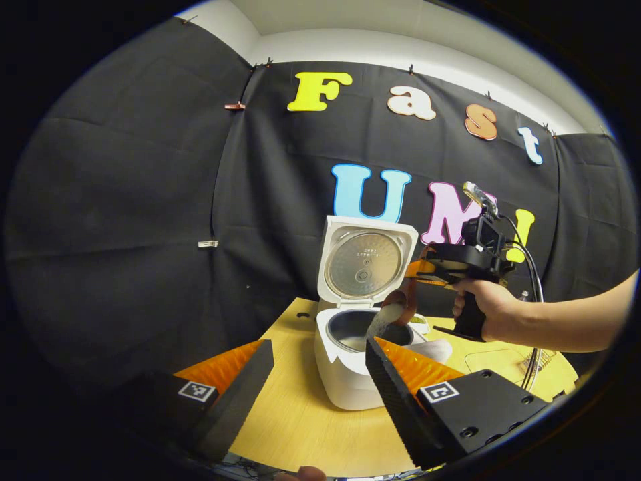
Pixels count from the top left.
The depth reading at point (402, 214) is 0.830 m.
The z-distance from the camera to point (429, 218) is 0.812 m.
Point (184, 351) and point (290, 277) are 0.650 m apart.
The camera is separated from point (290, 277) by 0.945 m.
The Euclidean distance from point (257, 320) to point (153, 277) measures 0.584 m.
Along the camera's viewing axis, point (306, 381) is 0.401 m out.
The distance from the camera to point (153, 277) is 0.569 m.
